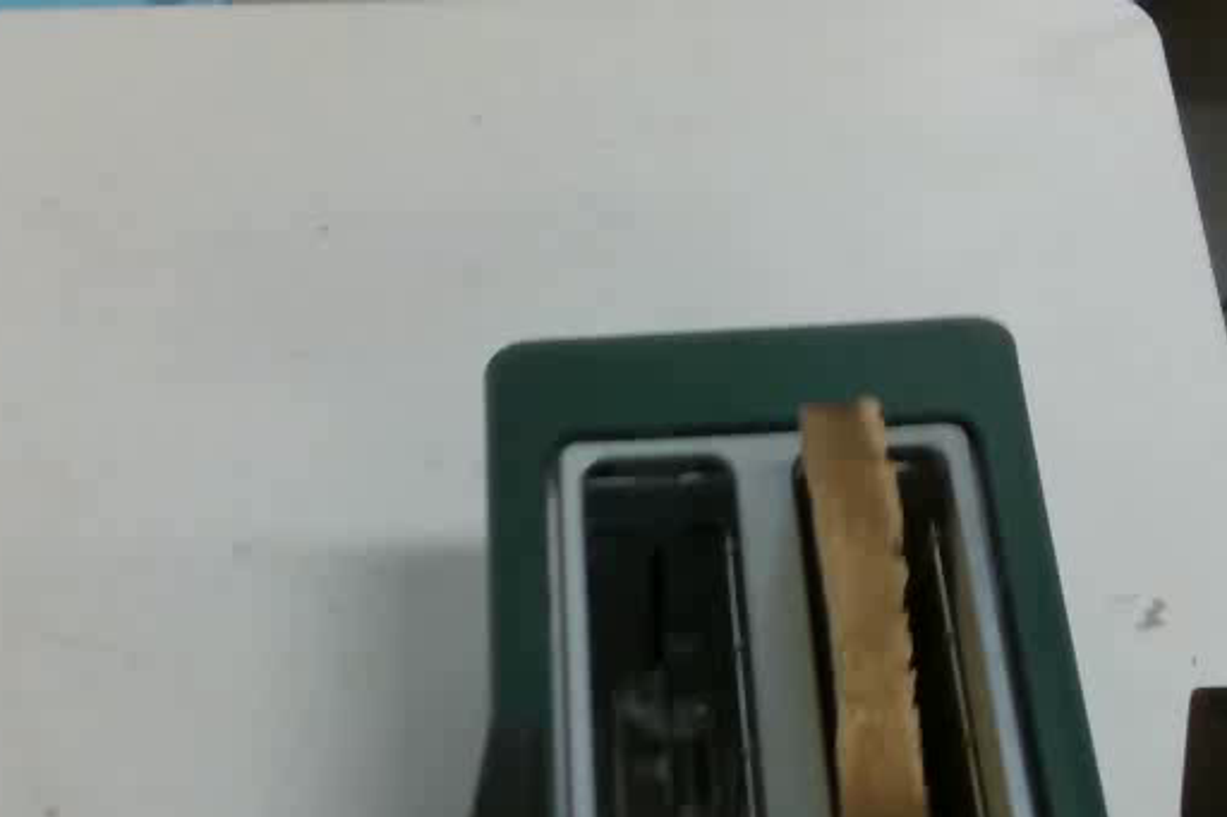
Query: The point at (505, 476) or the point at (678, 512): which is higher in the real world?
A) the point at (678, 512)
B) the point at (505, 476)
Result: B)
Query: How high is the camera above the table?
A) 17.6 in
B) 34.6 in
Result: A)
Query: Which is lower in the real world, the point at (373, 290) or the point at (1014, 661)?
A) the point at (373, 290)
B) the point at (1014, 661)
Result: A)
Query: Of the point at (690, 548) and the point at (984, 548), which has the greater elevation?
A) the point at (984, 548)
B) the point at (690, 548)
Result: A)
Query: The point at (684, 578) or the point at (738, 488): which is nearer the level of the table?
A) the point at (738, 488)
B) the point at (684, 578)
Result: B)
